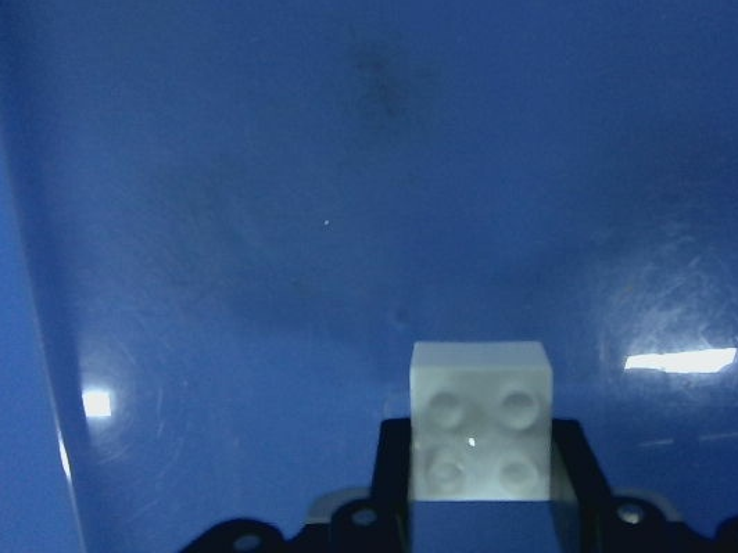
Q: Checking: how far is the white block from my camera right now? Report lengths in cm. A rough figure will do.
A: 14cm
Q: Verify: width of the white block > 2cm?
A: yes
